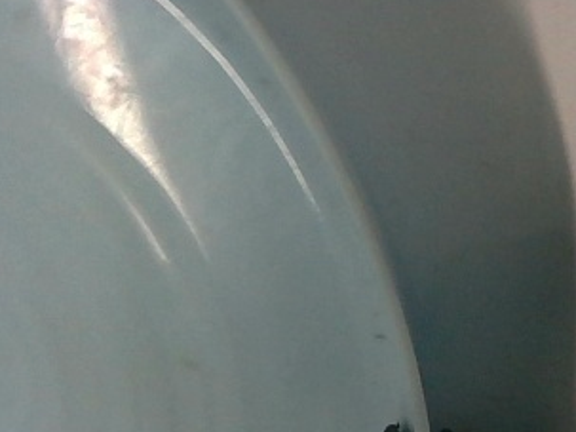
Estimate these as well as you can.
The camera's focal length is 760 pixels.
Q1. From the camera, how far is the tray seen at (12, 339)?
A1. Roughly 12.6 centimeters.

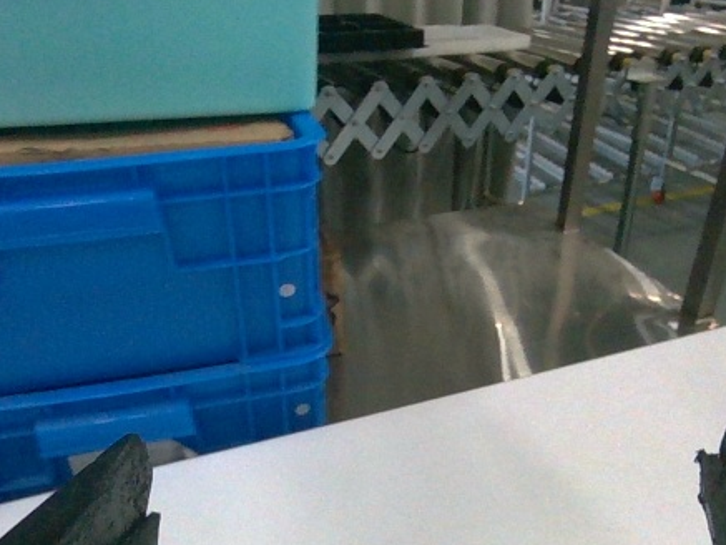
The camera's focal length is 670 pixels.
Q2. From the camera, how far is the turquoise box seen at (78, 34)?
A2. Roughly 41.5 centimeters.

